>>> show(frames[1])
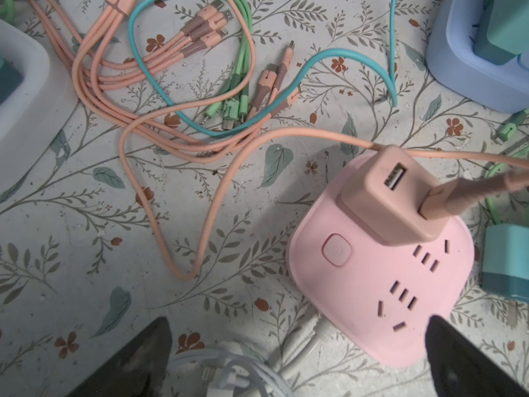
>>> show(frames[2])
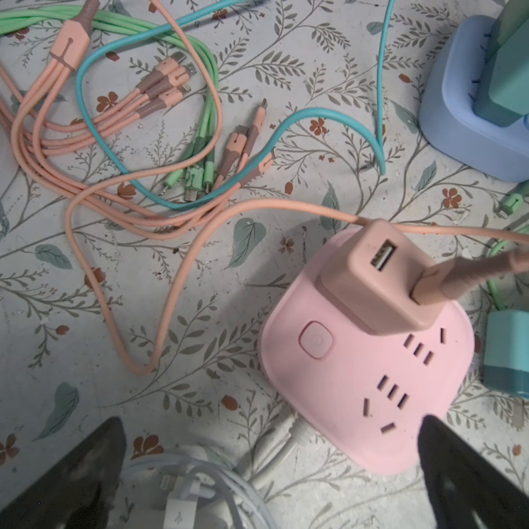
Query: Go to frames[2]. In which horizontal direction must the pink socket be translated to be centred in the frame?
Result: left
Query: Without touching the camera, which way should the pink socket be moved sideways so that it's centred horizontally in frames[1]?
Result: left
